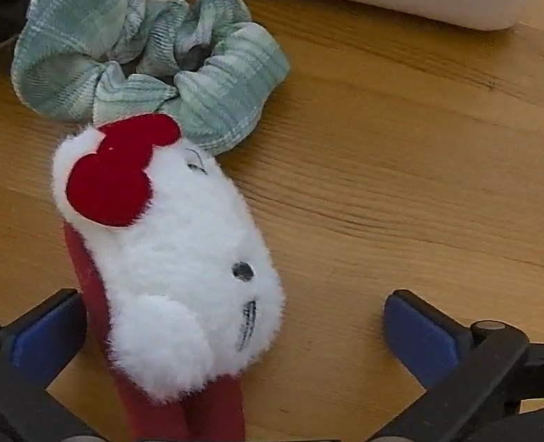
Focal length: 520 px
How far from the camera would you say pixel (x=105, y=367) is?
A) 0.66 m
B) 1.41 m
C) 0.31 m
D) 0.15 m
D) 0.15 m
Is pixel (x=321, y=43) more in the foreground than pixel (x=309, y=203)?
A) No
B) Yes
A) No
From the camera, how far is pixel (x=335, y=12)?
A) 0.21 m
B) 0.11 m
A) 0.21 m
